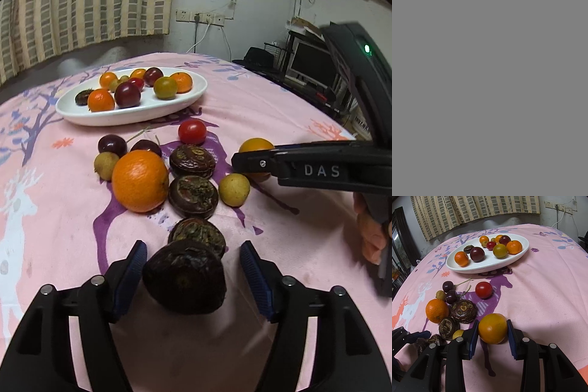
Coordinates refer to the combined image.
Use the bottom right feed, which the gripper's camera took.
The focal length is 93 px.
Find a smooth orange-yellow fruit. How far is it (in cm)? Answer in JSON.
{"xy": [492, 328], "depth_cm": 9.7}
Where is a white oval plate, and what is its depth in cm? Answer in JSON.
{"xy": [489, 265], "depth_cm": 16.8}
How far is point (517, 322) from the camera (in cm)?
12.6
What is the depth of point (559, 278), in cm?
15.0
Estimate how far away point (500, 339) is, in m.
0.100
